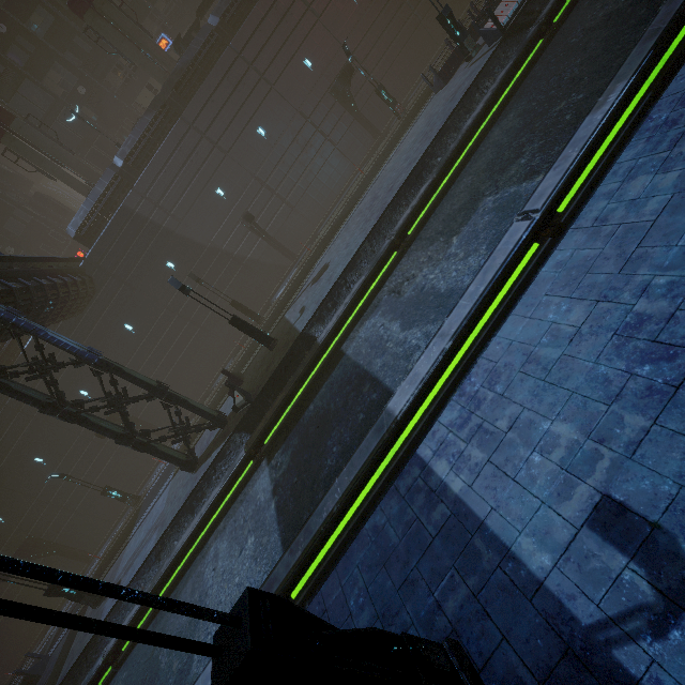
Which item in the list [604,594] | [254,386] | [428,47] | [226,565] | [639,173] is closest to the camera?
[604,594]

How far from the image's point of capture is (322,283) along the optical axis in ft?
53.9

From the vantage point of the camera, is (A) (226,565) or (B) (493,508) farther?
(A) (226,565)

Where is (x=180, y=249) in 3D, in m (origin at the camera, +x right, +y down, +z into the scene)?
(-12.24, -6.99, 25.84)

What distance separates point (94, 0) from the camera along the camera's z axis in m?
24.4

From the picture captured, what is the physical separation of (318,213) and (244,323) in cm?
1572

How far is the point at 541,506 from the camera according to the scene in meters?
3.66

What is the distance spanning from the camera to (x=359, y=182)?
77.9ft

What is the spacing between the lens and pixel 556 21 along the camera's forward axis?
1323cm

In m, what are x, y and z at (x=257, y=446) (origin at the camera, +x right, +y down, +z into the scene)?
(-3.36, 4.12, 13.53)

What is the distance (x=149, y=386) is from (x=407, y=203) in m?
13.6

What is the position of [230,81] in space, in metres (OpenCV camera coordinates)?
(-7.93, -18.49, 24.30)

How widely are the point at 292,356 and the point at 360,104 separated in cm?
2341

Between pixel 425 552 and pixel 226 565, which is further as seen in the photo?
pixel 226 565

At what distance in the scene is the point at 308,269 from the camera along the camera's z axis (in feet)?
69.2

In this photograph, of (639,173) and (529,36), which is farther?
(529,36)

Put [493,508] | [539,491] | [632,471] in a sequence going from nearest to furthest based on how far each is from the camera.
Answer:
[632,471]
[539,491]
[493,508]

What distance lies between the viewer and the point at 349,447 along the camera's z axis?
9102mm

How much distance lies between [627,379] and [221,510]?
13985 millimetres

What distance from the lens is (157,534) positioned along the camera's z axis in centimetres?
1550

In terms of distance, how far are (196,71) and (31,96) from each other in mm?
16307

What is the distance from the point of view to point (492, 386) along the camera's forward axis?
5023 millimetres

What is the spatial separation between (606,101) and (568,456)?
7800 mm
